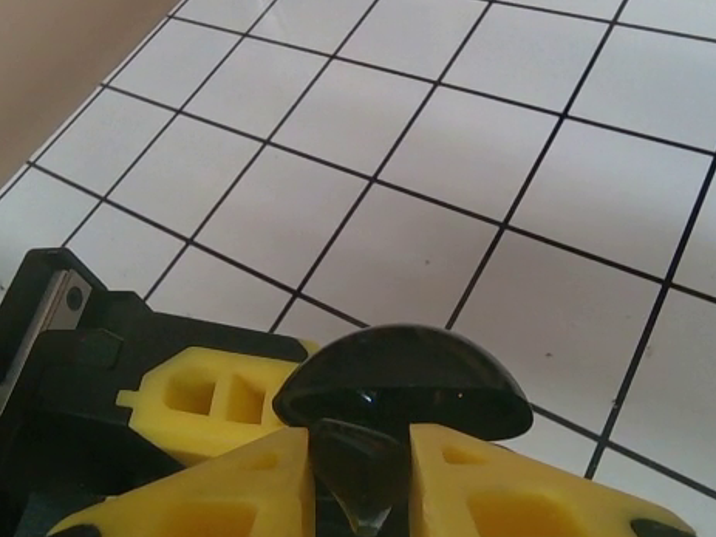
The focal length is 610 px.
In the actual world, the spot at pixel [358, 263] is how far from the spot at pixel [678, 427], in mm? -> They're about 203 mm apart.
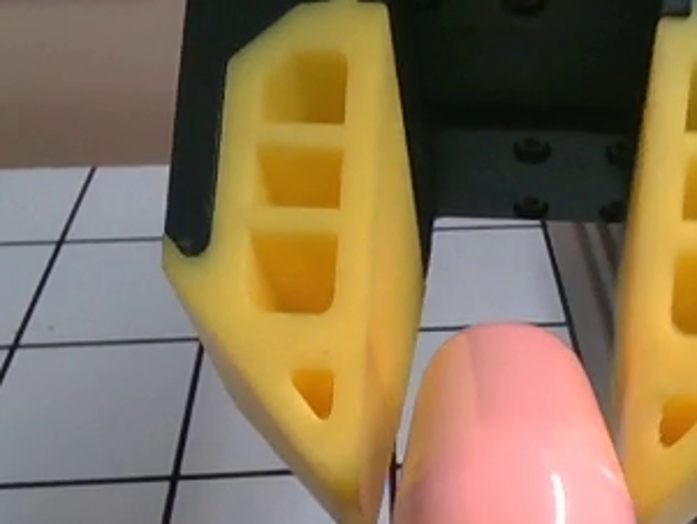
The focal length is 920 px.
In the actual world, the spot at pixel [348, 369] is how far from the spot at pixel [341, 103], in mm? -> They're about 38 mm apart.
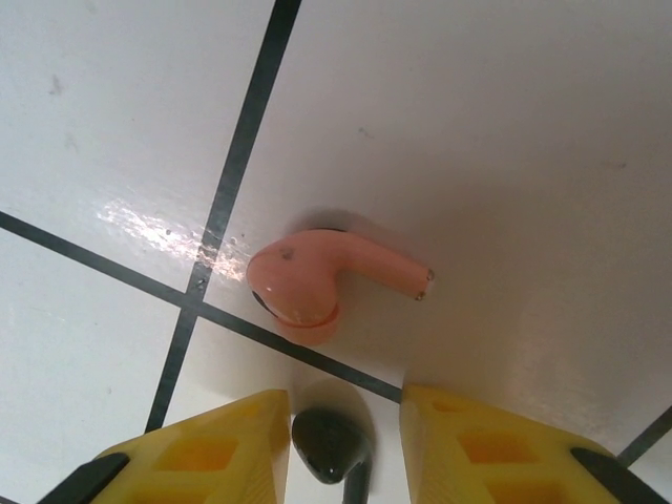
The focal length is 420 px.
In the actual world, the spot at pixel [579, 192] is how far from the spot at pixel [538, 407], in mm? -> They're about 47 mm apart.
